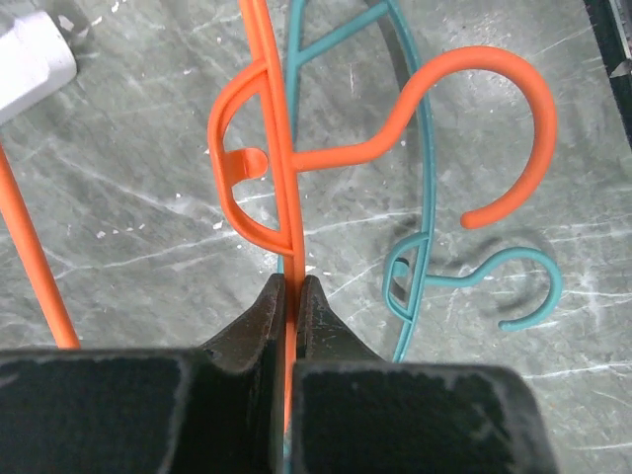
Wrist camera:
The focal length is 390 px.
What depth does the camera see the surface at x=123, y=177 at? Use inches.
About 10 in.
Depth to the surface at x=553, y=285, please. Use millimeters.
About 243 mm.
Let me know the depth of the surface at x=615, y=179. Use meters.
Around 0.24 m.
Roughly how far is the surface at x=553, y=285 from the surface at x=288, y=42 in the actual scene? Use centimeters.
They're about 22 cm apart.
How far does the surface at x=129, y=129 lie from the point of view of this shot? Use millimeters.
Roughly 240 mm from the viewpoint.
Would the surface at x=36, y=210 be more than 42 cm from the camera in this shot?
No
